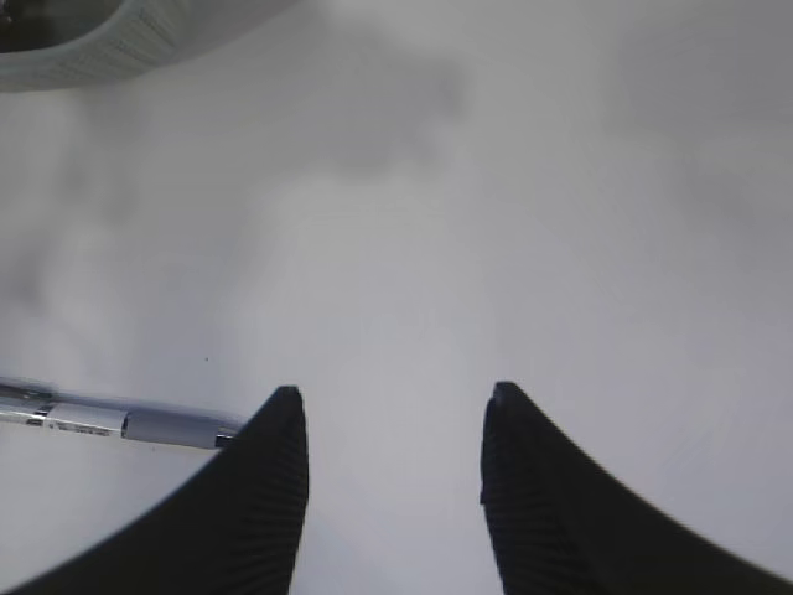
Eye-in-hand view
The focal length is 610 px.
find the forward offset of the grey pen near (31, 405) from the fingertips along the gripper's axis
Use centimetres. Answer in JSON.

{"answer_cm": 12.3}

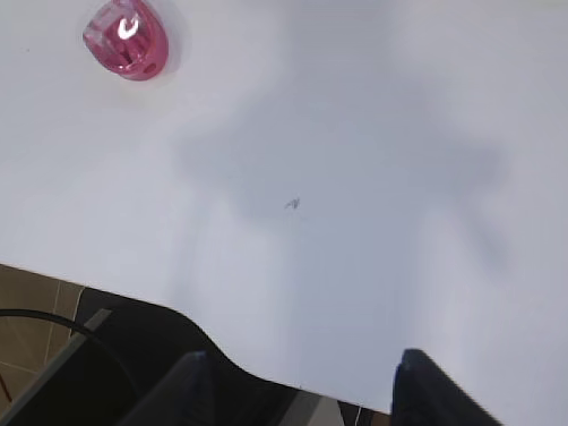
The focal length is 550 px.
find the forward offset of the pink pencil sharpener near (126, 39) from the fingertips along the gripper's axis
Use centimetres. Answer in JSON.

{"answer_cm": 20.7}

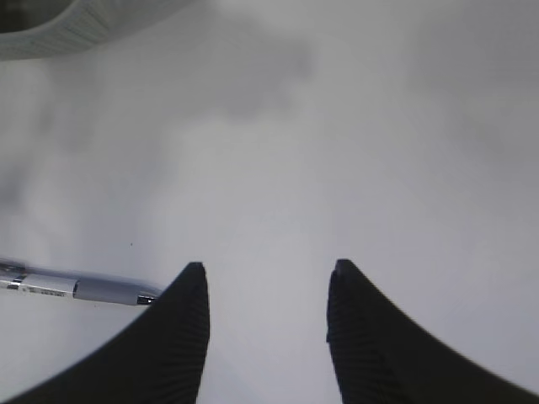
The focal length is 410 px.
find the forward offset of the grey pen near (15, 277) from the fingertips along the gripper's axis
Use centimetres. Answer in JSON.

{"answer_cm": 12.1}

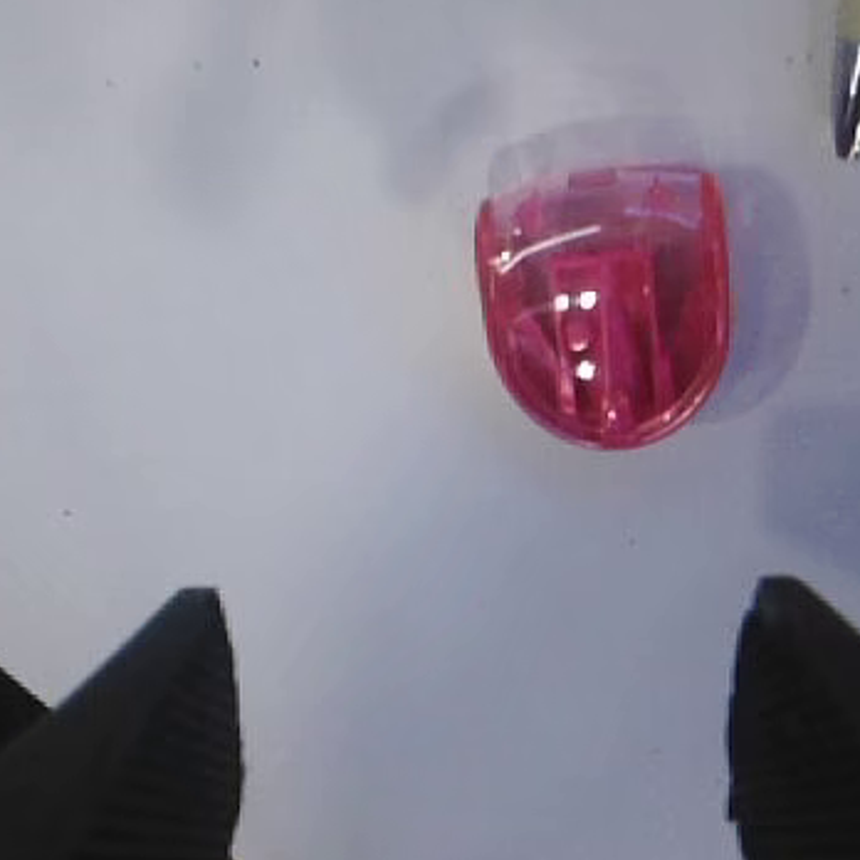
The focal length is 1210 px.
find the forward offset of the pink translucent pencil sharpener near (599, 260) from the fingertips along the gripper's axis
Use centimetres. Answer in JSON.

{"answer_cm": 6.5}

